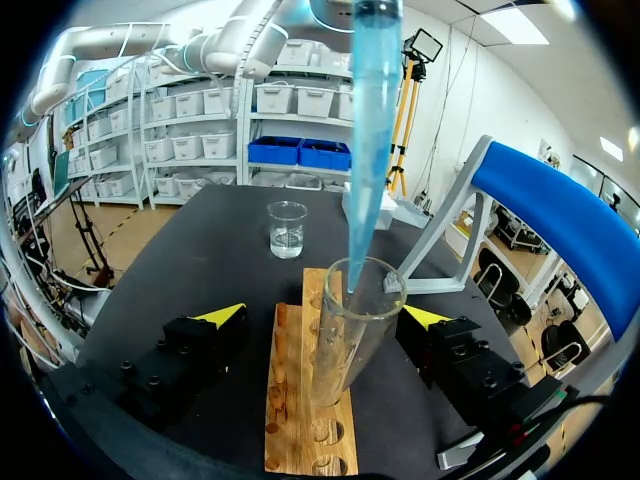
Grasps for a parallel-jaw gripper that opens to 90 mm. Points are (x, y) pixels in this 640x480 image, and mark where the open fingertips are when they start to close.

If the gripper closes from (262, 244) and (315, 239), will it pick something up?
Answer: No

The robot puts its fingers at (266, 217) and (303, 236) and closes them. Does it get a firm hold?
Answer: Yes

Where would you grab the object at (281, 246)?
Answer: [[261, 224], [311, 226]]

